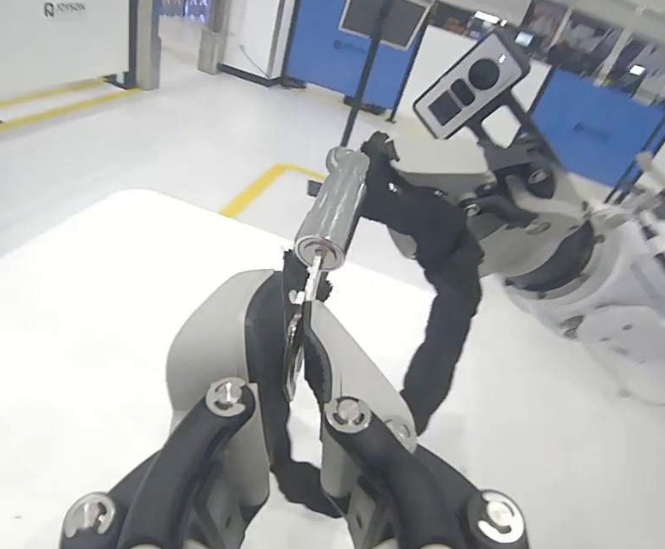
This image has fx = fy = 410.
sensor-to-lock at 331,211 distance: 0.14 metres
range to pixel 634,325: 0.27 metres
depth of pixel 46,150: 2.25 metres
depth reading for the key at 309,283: 0.13 metres
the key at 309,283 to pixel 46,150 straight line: 2.80 metres
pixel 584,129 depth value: 3.58 metres
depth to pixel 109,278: 0.49 metres
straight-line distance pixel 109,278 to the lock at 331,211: 0.45 metres
